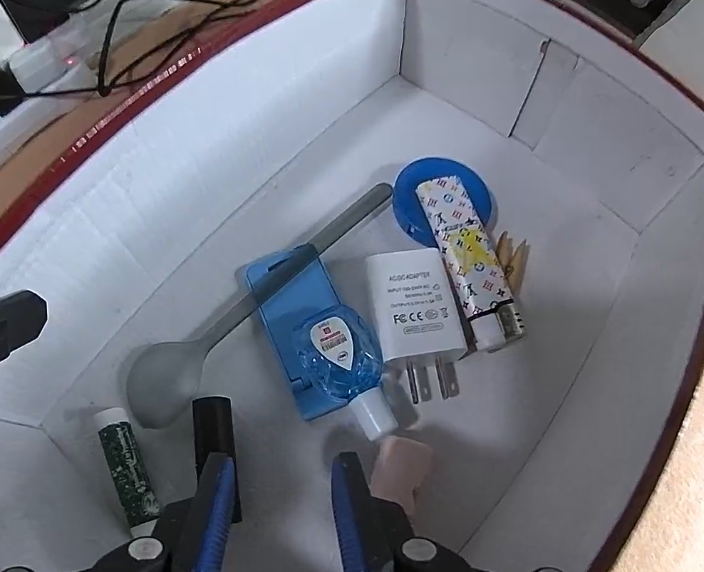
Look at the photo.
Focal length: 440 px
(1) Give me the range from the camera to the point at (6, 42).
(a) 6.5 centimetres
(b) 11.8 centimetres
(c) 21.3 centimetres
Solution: c
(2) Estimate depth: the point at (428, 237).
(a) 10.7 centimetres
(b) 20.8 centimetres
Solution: b
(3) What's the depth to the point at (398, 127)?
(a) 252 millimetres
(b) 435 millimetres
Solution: a
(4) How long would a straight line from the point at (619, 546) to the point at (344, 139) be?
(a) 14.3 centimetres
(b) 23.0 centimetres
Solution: b
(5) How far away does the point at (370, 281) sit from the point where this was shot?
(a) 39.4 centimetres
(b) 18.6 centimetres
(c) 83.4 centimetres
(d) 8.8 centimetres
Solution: b
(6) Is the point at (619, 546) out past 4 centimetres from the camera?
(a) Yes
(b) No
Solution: a
